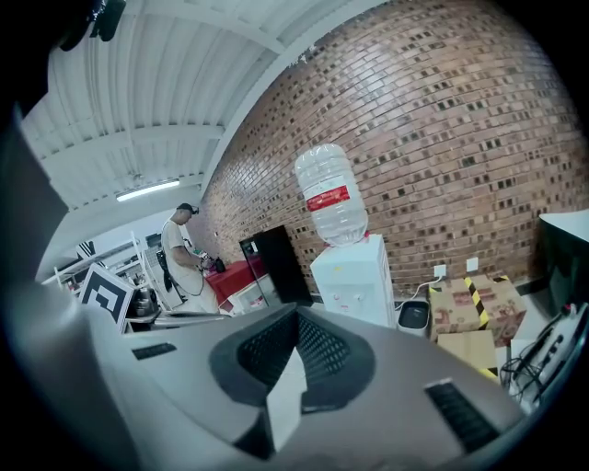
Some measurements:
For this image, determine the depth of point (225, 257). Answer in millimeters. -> 3225 mm
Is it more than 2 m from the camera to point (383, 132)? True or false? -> false
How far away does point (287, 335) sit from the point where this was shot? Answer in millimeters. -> 88 mm
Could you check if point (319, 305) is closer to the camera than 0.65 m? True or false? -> false
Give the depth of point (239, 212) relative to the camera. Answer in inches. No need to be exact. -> 80 in
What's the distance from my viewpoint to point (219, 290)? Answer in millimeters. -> 1228 mm
